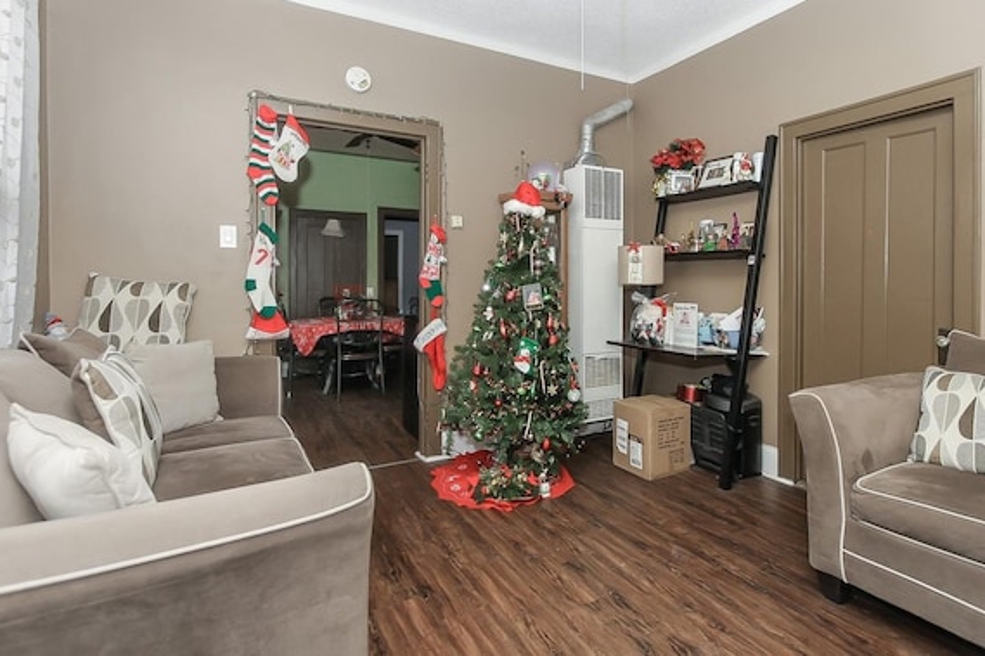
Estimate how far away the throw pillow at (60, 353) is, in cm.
181.8
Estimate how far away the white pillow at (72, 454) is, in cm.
104.5
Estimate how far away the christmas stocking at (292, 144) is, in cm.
310.4
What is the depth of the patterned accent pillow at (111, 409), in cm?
152.5
